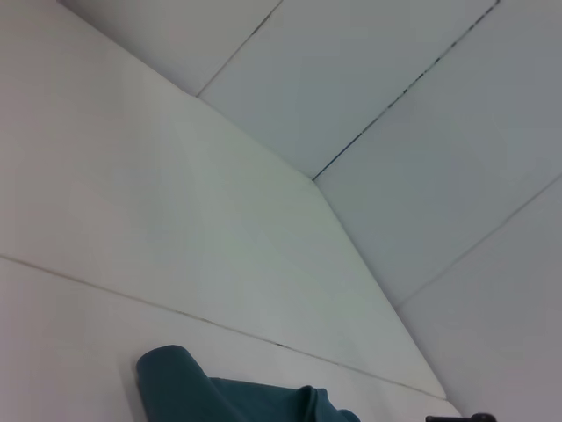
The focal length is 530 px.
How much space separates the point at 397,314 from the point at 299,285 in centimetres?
36.1

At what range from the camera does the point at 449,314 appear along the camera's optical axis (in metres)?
0.953

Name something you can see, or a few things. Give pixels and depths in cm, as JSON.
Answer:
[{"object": "shirt", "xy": [198, 390], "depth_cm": 38.6}]

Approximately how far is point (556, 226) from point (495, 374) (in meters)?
0.259

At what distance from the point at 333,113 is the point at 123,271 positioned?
0.765 meters

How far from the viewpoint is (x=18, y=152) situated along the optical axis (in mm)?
455

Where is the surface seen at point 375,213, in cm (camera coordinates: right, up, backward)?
(20.8, 0.3, -111.3)

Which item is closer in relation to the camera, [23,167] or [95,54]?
[23,167]

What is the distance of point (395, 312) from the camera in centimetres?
100.4

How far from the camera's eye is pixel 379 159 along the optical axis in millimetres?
1143

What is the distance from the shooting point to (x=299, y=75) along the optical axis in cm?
102.8

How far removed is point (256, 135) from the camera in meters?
1.088

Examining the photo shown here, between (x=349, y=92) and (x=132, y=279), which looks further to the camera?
(x=349, y=92)

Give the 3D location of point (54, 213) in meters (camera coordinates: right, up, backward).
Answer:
(-0.178, 0.001, -0.436)

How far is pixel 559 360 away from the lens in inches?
32.28

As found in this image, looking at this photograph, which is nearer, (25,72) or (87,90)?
(25,72)

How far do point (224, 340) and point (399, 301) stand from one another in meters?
0.605

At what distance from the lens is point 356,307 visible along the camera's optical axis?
84.4cm
